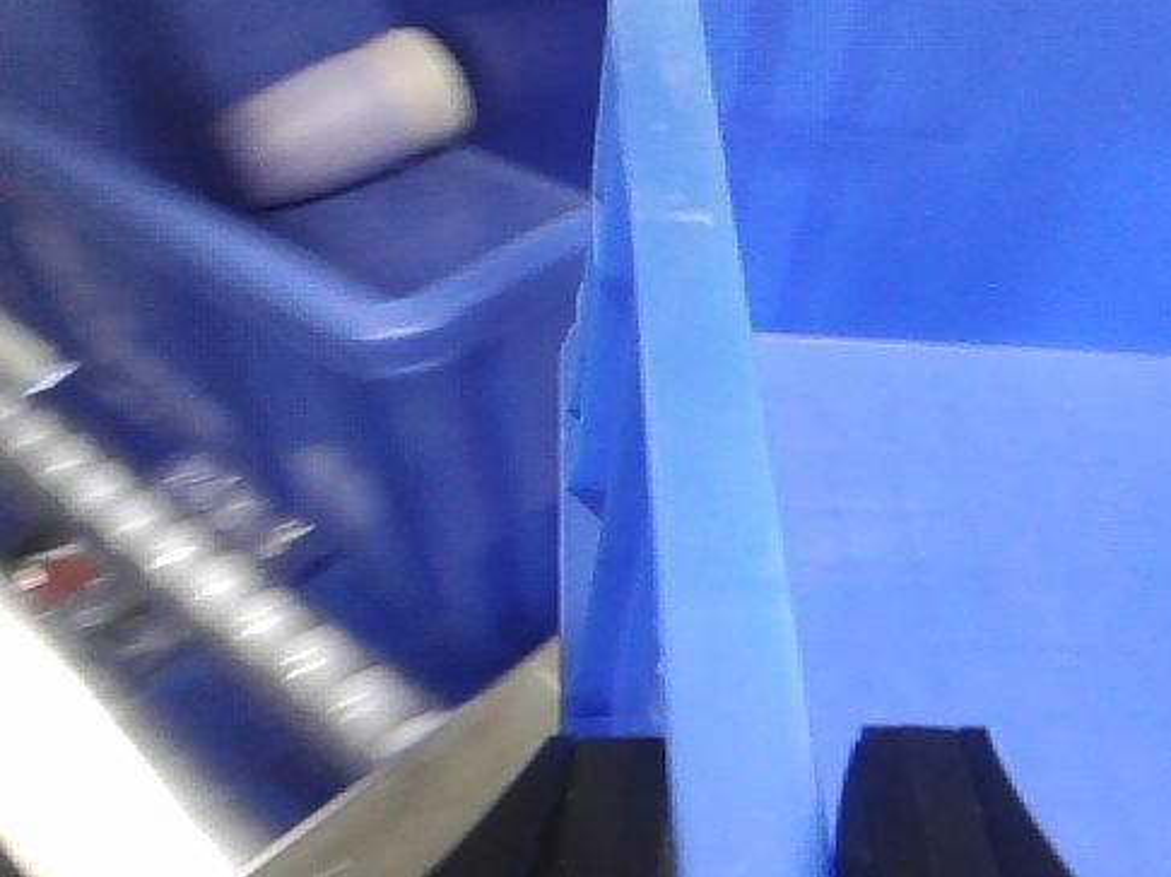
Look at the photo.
depth to the pale roll: 0.701 m.
the blue bin at (1109,634) depth (from camera): 0.322 m.
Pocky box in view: 0.
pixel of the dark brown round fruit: Dark brown round fruit not visible.
